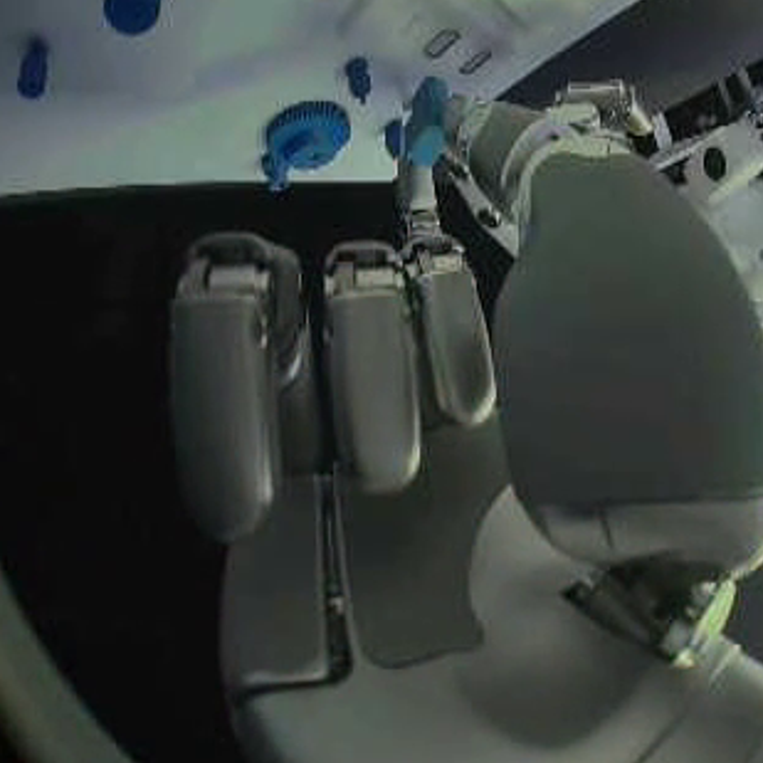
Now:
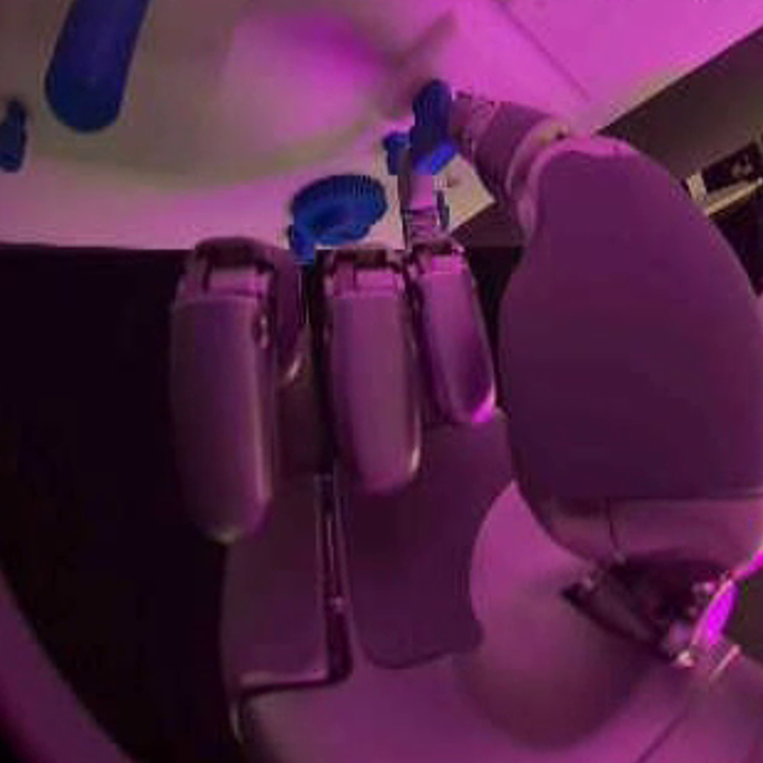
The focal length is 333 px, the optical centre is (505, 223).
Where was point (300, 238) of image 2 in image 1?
[274, 165]
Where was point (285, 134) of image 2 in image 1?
[263, 62]
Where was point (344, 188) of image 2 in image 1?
[313, 114]
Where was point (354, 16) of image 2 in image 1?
out of view
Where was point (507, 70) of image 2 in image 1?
[449, 1]
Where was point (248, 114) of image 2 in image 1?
[233, 45]
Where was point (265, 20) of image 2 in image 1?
out of view
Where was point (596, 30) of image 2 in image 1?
out of view
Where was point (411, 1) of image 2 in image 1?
out of view
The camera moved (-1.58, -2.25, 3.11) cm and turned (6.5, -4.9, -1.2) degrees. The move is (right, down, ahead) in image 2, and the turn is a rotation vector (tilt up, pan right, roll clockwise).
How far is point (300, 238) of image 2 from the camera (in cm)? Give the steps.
In image 1: (274, 165)
Lens distortion: too large to triangulate
Estimated depth ≈ 20.6 cm
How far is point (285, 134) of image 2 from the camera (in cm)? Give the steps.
In image 1: (263, 62)
Lens distortion: too large to triangulate
Estimated depth ≈ 13.3 cm
